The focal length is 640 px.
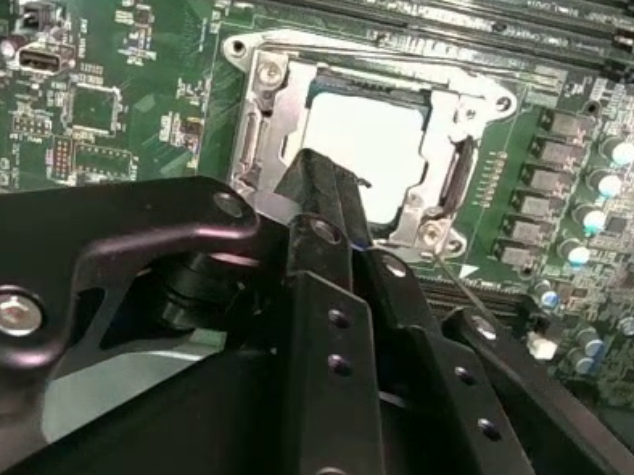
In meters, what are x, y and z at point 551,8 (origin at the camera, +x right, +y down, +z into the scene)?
(0.078, -0.076, 0.215)

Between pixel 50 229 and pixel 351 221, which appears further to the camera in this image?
pixel 351 221

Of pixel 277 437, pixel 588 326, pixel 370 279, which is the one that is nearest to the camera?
pixel 277 437

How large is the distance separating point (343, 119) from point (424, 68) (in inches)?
1.29

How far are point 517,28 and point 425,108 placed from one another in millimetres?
40

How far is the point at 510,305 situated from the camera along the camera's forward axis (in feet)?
0.859

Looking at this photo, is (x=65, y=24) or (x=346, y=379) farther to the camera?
(x=65, y=24)

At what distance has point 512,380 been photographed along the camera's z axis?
0.110 meters

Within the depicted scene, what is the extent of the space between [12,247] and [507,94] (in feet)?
0.626

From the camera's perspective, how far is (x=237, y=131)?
0.224 m

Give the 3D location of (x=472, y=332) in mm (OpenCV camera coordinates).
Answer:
(28, 17, 118)

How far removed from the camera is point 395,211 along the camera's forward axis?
0.236m

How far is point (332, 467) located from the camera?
2.63 inches

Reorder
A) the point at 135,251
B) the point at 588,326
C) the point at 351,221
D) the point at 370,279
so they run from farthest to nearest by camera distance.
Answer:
the point at 588,326 > the point at 351,221 > the point at 370,279 > the point at 135,251

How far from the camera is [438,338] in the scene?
0.104 m

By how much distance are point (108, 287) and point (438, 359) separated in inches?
1.97

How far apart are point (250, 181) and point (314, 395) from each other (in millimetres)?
160

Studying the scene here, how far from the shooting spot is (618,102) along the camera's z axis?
0.233 metres

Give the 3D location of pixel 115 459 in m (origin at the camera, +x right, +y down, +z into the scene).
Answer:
(-0.020, 0.022, 0.064)

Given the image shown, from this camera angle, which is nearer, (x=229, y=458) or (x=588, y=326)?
(x=229, y=458)

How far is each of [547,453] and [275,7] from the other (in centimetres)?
15.9

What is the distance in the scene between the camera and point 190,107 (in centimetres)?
22.2

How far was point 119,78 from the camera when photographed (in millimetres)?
215
